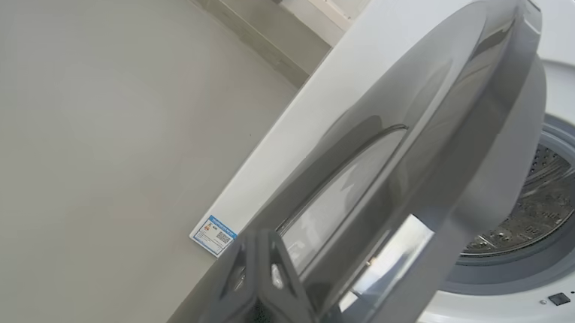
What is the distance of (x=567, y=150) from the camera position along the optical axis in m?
0.430

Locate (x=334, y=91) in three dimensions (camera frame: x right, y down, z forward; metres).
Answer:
(0.054, -0.084, 0.450)

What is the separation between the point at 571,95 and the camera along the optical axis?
0.395 m

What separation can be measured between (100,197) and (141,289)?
0.693 ft

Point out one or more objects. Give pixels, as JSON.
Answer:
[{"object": "door", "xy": [416, 143]}]

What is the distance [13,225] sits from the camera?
1.986 feet

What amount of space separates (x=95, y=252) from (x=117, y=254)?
0.141 ft

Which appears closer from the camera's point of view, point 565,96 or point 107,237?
point 565,96

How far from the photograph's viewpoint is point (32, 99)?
29.47 inches

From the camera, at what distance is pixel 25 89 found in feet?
2.454

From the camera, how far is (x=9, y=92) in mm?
722

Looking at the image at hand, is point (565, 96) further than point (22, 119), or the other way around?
point (22, 119)

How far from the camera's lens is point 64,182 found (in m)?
0.709

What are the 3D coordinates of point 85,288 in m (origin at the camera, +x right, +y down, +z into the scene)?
(-0.365, 0.229, 0.626)

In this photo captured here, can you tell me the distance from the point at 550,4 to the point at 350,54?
0.188m

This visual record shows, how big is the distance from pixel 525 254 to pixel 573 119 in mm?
220

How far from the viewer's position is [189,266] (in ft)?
2.492
